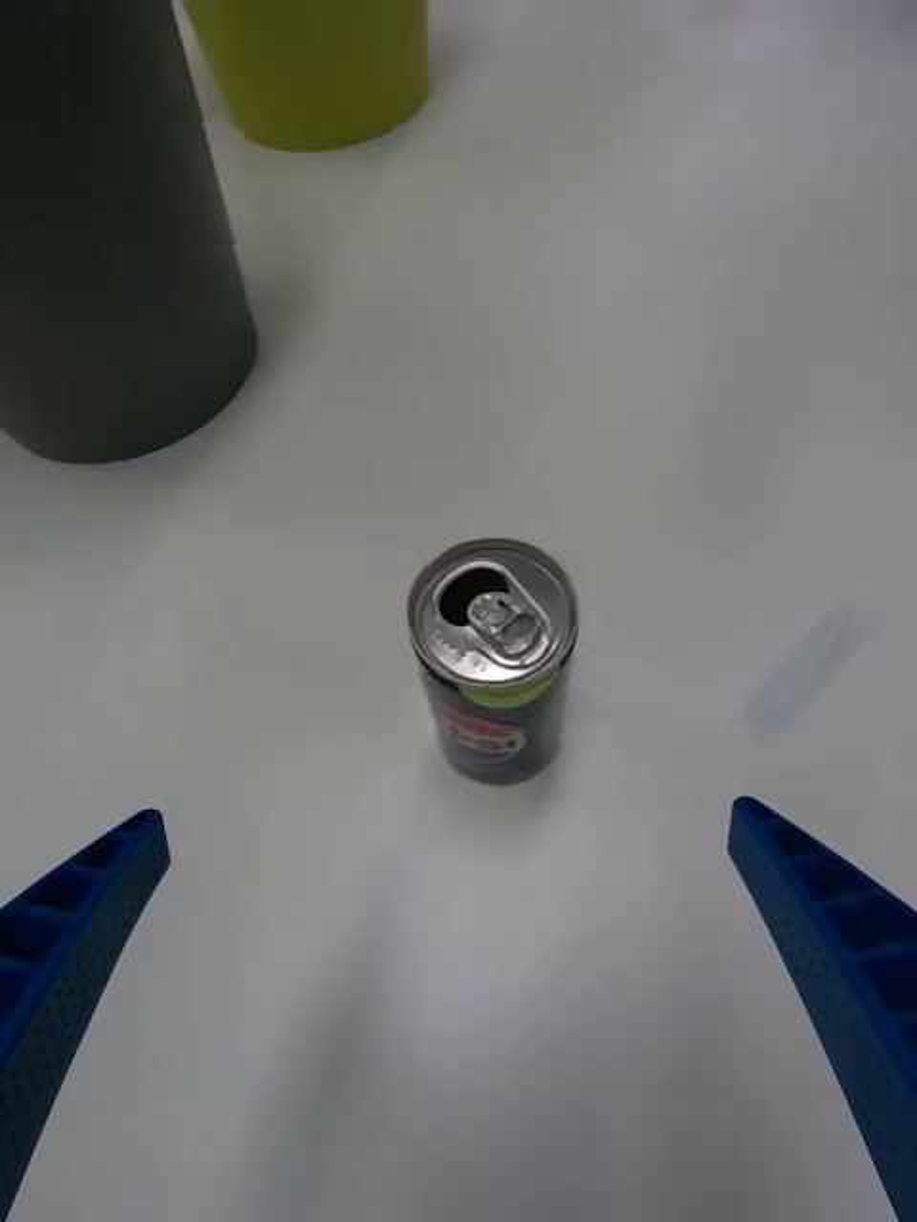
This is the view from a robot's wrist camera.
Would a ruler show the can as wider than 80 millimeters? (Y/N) N.
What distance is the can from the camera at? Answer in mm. 226 millimeters.
